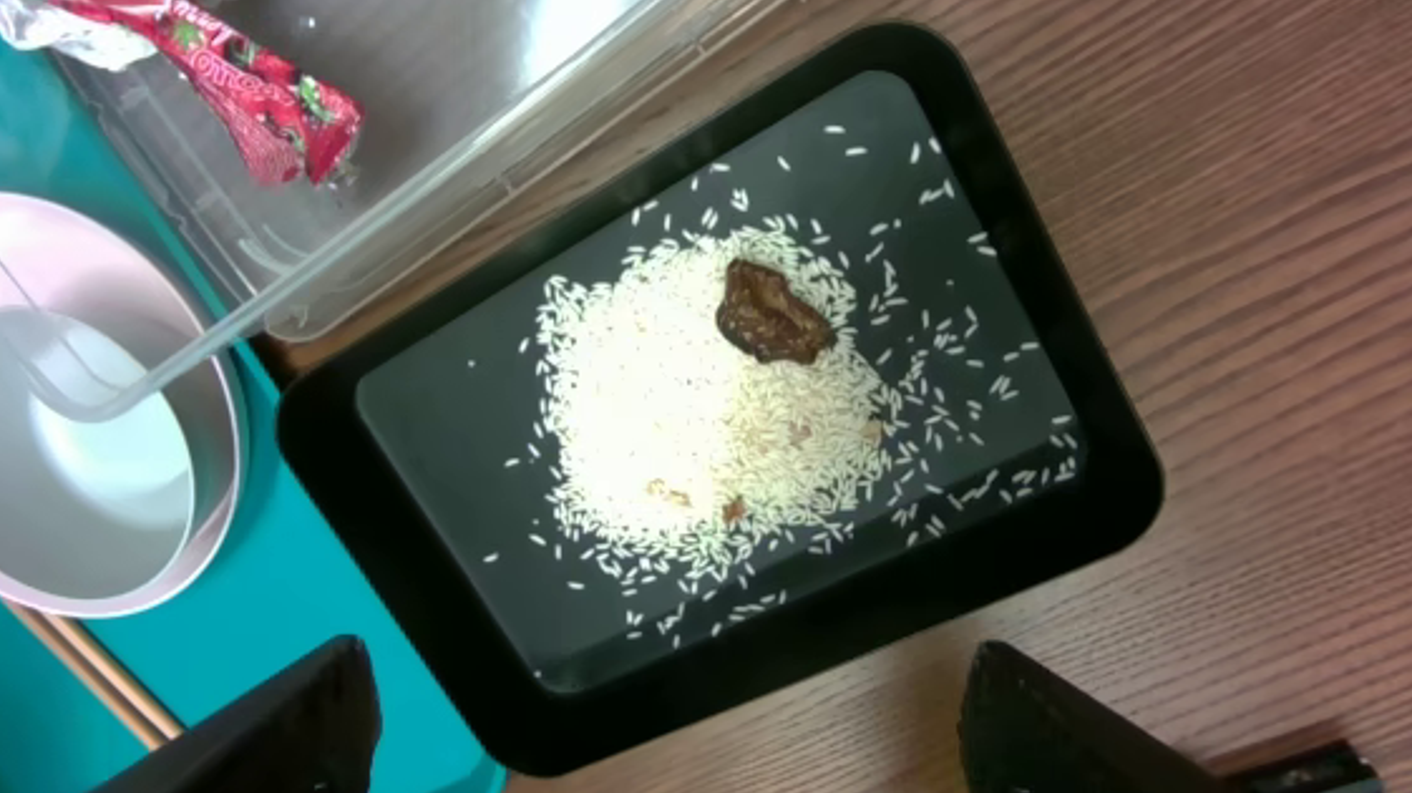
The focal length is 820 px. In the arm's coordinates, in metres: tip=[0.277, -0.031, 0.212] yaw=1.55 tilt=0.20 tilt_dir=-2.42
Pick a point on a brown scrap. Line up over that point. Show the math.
Brown scrap: at (776, 308)
Where the gripper would land: (746, 334)
Error right in the picture ≈ 0.010 m
Error up in the picture ≈ 0.007 m
Picture right, in the arm's axes = (cos(yaw), sin(yaw)) = (cos(1.55), sin(1.55)) = (0.021, 1.000)
Picture up, in the arm's axes = (-sin(yaw), cos(yaw)) = (-1.000, 0.021)
Move = error right × picture right + error up × picture up = 0.010 × (0.021, 1.000) + 0.007 × (-1.000, 0.021) = (-0.007, 0.010) m
Goal = tip + move = (0.277, -0.031) + (-0.007, 0.010) = (0.270, -0.021) m
Length of the move = √((-0.007)² + 0.010²) = 0.012 m
Lined up before moving (within 0.02 m)? 0.012 < 0.02, so yes
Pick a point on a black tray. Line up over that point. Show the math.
Black tray: at (1050, 479)
Where the gripper would land: (746, 334)
Error right in the picture ≈ 0.113 m
Error up in the picture ≈ -0.056 m
Picture right, in the arm's axes = (cos(yaw), sin(yaw)) = (cos(1.55), sin(1.55)) = (0.021, 1.000)
Picture up, in the arm's axes = (-sin(yaw), cos(yaw)) = (-1.000, 0.021)
Move = error right × picture right + error up × picture up = 0.113 × (0.021, 1.000) + (-0.056) × (-1.000, 0.021) = (0.058, 0.112) m
Goal = tip + move = (0.277, -0.031) + (0.058, 0.112) = (0.335, 0.081) m
Length of the move = √(0.058² + 0.112²) = 0.126 m
Lined up before moving (within 0.02 m)? 0.126 ≥ 0.02, so no
